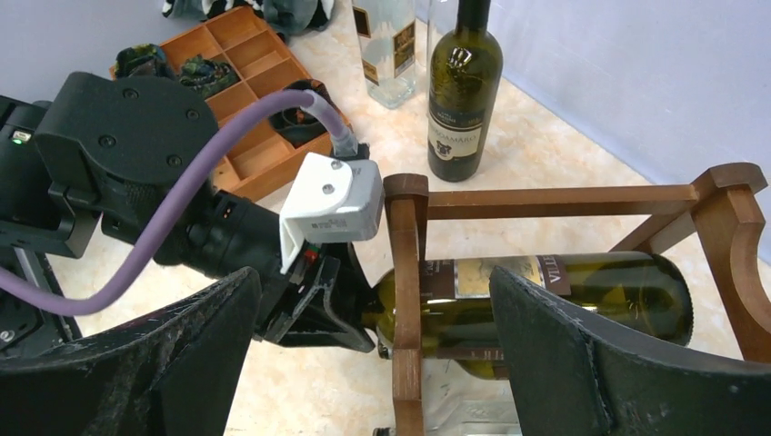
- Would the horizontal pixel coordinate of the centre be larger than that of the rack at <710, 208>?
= no
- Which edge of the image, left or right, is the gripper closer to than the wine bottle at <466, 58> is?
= left
